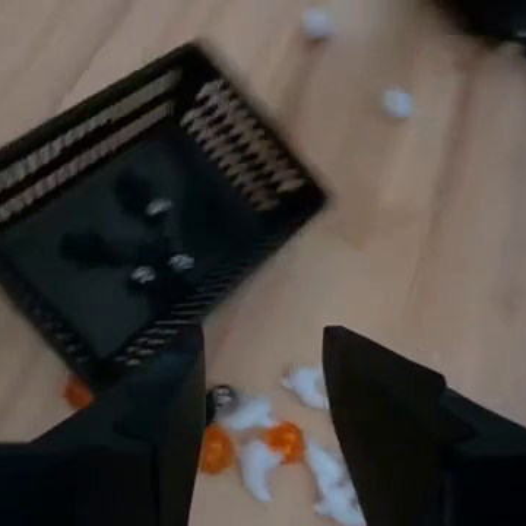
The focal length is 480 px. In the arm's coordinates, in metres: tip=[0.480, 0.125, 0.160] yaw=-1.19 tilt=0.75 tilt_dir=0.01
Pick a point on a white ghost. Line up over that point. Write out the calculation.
White ghost: pixel (306, 379)
Spot straight below the gripper: (156, 398)
Error right in the image ≈ 0.087 m
Error up in the image ≈ 0.013 m
Image right, in the arm's axes = (cos(yaw), sin(yaw)) = (cos(-1.19), sin(-1.19)) = (0.372, -0.928)
Image up, in the arm's axes = (-sin(yaw), cos(yaw)) = (0.928, 0.372)
Move = error right × image right + error up × image up = 0.087 × (0.372, -0.928) + 0.013 × (0.928, 0.372) = (0.044, -0.076) m
Goal = tip + move = (0.480, 0.125) + (0.044, -0.076) = (0.524, 0.049) m
Distance to move = √(0.044² + (-0.076)²) = 0.088 m
Already lined up (within 0.02 m)? 0.088 ≥ 0.02, so no
